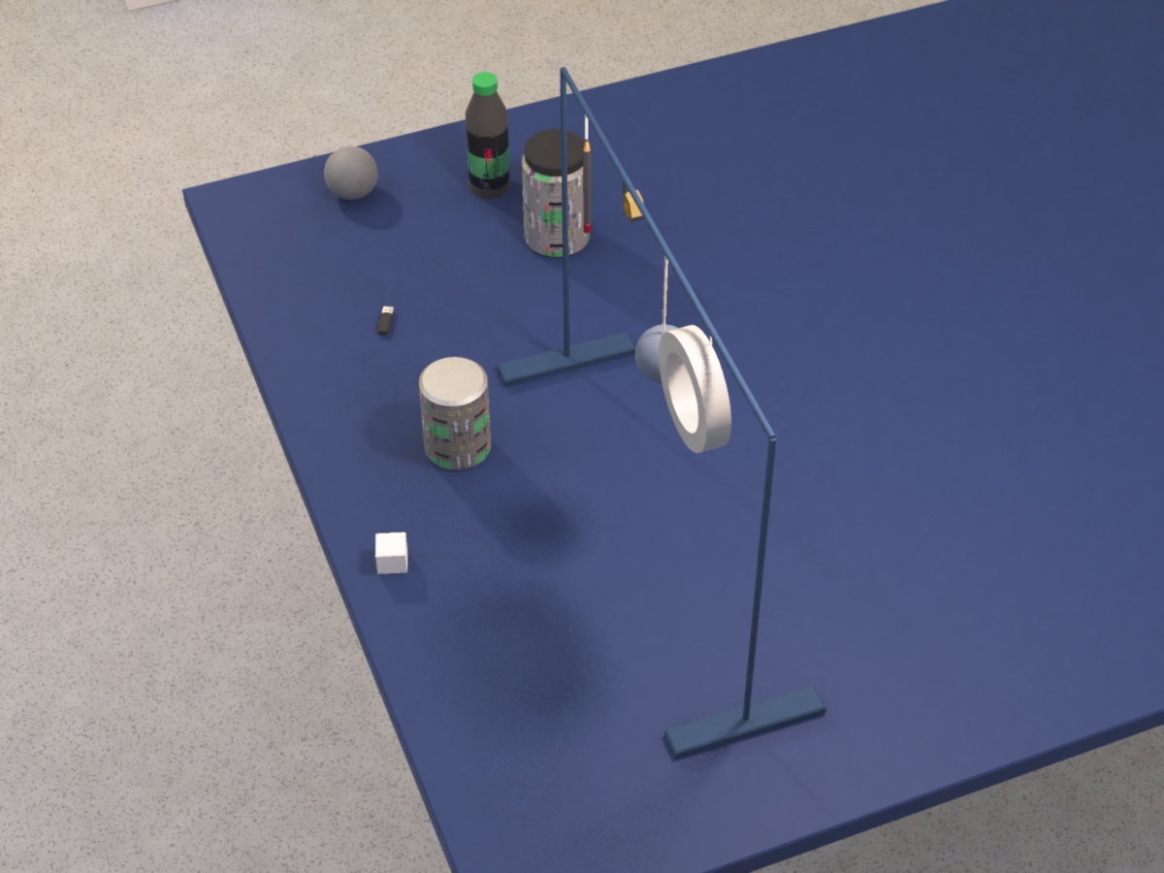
When the point at (799, 693) and the USB stick at pixel (385, 321) are compared by camera distance, the farther is the USB stick at pixel (385, 321).
Of the ball at pixel (350, 173) and the cube at pixel (391, 553), the more remote from the camera is the ball.
Comparing the point at (261, 772) and the point at (478, 179), the more distant object is the point at (261, 772).
